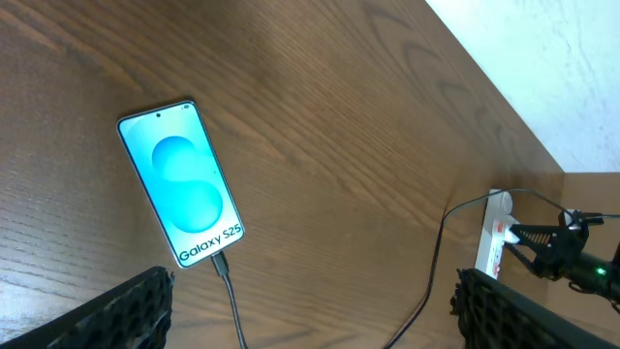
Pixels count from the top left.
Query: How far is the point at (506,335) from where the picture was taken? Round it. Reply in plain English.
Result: Roughly 0.08 meters from the viewpoint.
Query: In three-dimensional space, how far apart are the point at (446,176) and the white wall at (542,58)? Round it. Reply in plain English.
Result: roughly 0.28 meters
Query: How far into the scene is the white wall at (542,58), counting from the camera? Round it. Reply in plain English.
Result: Maybe 0.56 meters.
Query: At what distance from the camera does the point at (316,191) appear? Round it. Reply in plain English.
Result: 0.39 meters or so.
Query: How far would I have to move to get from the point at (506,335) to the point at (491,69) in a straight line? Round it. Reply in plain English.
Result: I'd say 0.68 meters.
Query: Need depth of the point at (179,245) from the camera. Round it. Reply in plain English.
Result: Around 0.29 meters.
